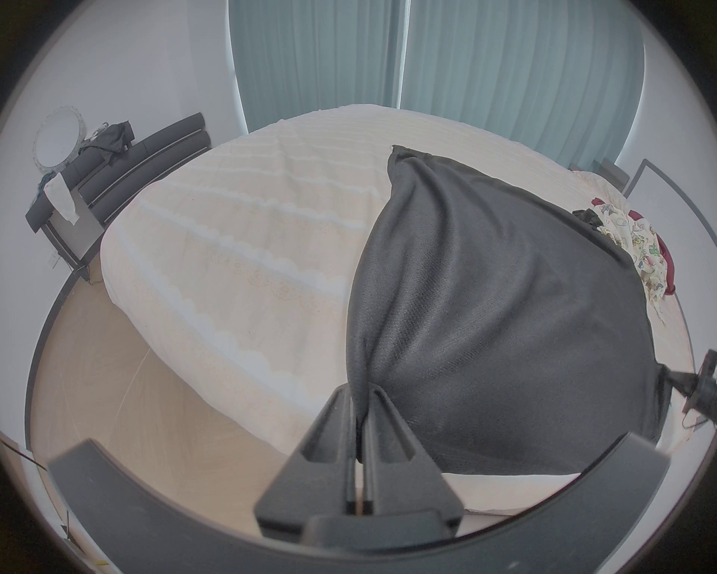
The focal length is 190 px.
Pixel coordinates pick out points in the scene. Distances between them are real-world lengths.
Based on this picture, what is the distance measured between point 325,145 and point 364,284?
0.388 m

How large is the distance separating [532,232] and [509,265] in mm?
103

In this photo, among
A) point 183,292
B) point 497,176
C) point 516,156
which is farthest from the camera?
point 516,156

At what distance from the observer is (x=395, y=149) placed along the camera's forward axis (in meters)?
0.322

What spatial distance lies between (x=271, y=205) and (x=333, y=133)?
1.240 feet

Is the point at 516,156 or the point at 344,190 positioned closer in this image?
the point at 344,190

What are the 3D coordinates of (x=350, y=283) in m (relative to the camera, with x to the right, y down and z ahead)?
(-0.006, -0.003, 0.150)

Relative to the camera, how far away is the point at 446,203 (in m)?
0.199

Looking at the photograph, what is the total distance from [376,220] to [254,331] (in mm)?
145

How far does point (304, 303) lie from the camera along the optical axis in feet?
0.455

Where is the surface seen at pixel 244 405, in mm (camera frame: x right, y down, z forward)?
(-73, 77, 103)

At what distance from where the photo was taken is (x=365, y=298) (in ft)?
0.400

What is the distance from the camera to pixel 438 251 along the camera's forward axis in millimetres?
155

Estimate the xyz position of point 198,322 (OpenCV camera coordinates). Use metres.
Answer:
(-0.126, 0.028, 0.125)

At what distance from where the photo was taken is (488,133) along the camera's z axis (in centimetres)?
73.5

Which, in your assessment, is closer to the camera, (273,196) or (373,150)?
(273,196)

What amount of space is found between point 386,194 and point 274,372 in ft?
0.758

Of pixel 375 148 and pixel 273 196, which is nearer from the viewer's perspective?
pixel 273 196

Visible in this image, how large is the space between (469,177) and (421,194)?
15.6cm

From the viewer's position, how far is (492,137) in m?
0.671

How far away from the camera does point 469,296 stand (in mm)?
131

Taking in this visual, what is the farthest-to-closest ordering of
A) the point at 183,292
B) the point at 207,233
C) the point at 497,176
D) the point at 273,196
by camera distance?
the point at 497,176
the point at 273,196
the point at 207,233
the point at 183,292

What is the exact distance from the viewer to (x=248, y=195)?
0.762 ft
